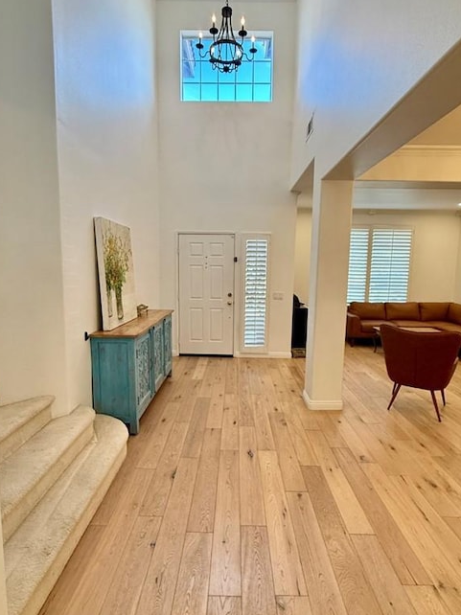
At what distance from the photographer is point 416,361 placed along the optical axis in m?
3.56

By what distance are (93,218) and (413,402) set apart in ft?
13.0

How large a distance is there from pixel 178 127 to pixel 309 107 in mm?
2270

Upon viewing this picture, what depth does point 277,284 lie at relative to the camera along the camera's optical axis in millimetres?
5773

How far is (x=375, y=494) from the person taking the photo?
2402 millimetres

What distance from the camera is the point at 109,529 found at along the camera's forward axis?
6.78 ft

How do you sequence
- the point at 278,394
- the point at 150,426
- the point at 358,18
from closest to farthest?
the point at 358,18 < the point at 150,426 < the point at 278,394

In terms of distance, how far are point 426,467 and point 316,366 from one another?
1.32 m

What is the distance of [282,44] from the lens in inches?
211

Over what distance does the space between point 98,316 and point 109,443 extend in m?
1.15

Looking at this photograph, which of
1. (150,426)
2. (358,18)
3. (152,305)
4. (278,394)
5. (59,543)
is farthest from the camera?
(152,305)

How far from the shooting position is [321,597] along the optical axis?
1648mm

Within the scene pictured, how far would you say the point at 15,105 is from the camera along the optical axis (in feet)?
7.87

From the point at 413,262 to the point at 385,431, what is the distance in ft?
17.9

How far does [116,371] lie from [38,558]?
1573 millimetres

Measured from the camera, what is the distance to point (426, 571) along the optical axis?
1803 millimetres

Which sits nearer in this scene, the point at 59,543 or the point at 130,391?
the point at 59,543

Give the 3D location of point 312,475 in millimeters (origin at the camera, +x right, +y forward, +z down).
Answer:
(623, 2608, 1269)

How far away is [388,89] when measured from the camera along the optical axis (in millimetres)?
1900

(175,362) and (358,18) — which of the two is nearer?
(358,18)

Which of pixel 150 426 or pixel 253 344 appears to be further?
pixel 253 344

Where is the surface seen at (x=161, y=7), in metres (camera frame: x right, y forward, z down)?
(-1.07, 5.34, -4.67)

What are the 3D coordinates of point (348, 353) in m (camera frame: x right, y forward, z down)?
(2.15, 6.27, 0.84)
